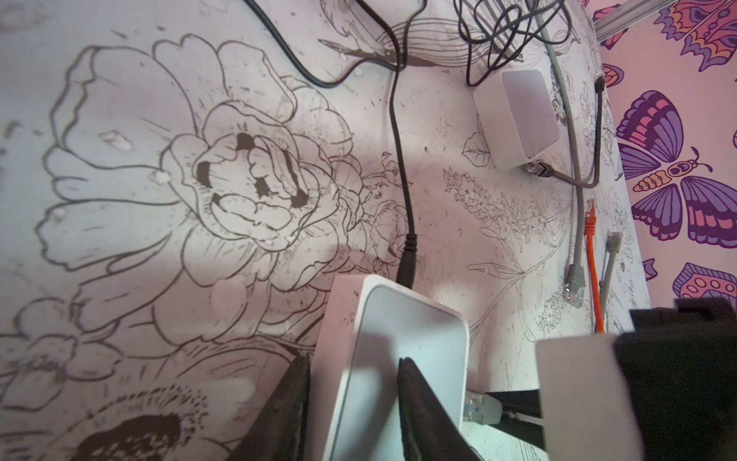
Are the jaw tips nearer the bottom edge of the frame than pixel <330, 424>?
No.

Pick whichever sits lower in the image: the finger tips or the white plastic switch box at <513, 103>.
The finger tips.

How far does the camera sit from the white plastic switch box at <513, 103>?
0.195 m.

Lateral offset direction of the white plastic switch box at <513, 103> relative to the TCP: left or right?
Right.

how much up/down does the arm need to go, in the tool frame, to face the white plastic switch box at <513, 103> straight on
0.077 m up.

